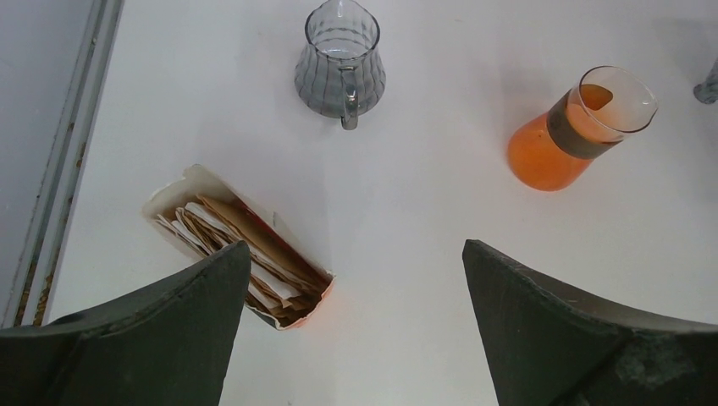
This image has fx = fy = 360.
In camera coordinates, the surface at (301,178) has a depth of 0.416 m.
The surface at (401,35) sits 0.494 m from the camera.
The camera sees the surface at (191,46) at a depth of 0.461 m.
The surface at (309,194) is farther from the camera than the surface at (512,330) by 0.308 m.
